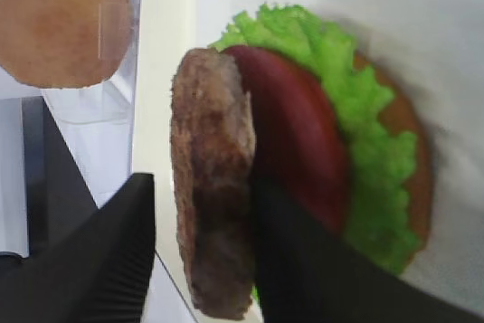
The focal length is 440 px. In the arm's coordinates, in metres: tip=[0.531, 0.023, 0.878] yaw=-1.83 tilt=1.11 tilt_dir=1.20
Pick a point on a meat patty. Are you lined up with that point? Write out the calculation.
Meat patty: at (212, 210)
Going straight down, the gripper lands at: (290, 177)
Offset right in the picture ≈ 0.008 m (as if seen from straight overhead; perspective puts the point's pixel left of the landing spot)
Offset up in the picture ≈ 0.000 m
Picture right, in the arm's axes = (cos(yaw), sin(yaw)) = (cos(-1.83), sin(-1.83)) = (-0.256, -0.967)
Picture up, in the arm's axes = (-sin(yaw), cos(yaw)) = (0.967, -0.256)
Move = offset right * picture right + offset up * picture up = 0.008 * (-0.256, -0.967) + 0.000 * (0.967, -0.256) = (-0.002, -0.008) m
Goal = tip + move = (0.531, 0.023) + (-0.002, -0.008) = (0.529, 0.015) m
Length of the move = sqrt((-0.002)^2 + (-0.008)^2) = 0.008 m
Lined up (within 0.02 m)? 0.008 < 0.02, so yes
